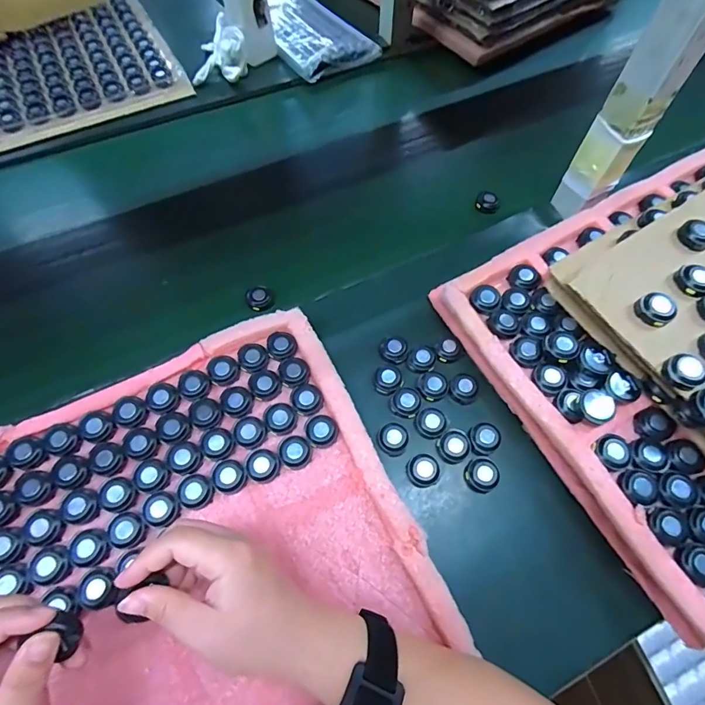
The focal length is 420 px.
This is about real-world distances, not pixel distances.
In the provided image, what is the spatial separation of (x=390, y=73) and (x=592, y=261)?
561 mm

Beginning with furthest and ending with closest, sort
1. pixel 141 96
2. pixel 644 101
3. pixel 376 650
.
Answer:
pixel 141 96
pixel 644 101
pixel 376 650

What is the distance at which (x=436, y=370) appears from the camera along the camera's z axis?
16.86 inches

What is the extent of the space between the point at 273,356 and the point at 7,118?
59.6cm

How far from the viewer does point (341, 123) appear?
750mm

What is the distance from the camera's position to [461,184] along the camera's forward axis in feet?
2.053

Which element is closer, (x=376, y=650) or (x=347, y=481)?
(x=376, y=650)

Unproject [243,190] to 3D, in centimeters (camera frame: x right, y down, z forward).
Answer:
(-15.1, -22.5, 57.6)

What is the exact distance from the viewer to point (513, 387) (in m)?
0.375

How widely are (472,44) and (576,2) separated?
0.795 feet

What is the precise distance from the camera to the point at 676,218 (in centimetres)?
41.9

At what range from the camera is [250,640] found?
0.799 feet

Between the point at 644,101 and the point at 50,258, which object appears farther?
the point at 50,258

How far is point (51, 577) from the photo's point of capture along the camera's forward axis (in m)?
0.331

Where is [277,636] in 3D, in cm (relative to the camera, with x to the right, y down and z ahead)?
(-4.5, 17.1, 25.0)

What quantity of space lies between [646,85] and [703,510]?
369mm

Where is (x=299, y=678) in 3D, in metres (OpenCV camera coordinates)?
(-0.032, 0.195, 0.249)

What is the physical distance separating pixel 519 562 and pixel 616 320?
238 millimetres

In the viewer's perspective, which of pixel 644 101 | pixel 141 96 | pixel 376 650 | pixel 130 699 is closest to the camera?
pixel 376 650

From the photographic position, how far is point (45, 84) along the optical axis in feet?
2.171

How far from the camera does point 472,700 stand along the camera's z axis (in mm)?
270

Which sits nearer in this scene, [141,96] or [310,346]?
[310,346]

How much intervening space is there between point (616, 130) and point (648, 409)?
275mm
